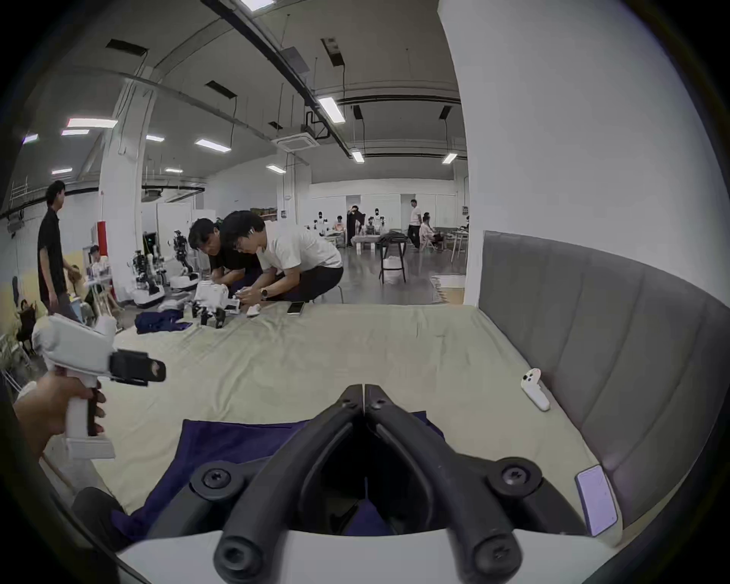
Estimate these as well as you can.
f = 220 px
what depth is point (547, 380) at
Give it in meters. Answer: 0.425 m
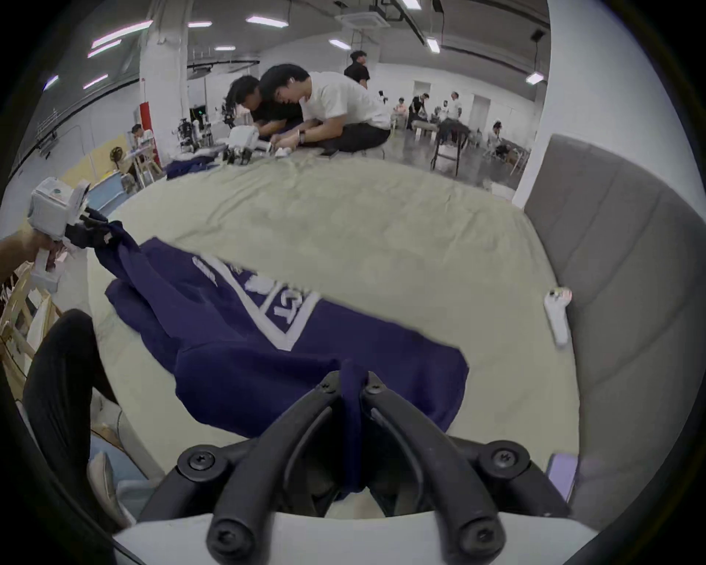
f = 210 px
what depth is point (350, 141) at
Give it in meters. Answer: 0.999 m
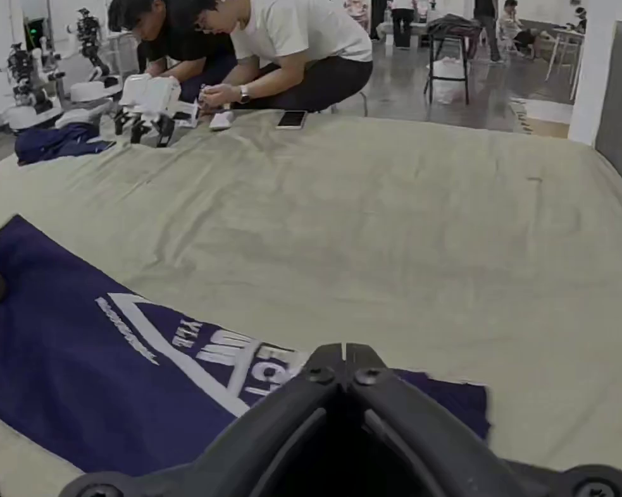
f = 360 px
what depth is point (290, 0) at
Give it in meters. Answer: 0.979 m
